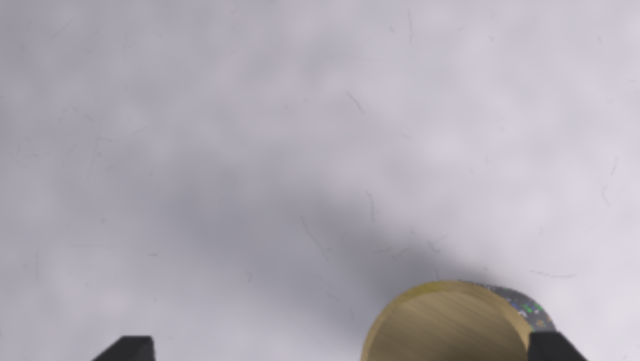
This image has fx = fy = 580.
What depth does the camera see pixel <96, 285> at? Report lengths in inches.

16.6in

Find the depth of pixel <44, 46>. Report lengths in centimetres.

48.7cm

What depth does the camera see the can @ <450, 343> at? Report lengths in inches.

7.5in

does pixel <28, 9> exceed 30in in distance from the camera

No

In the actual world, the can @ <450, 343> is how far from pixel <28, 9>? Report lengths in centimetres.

45.5cm

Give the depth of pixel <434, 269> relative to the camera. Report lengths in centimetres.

32.1cm

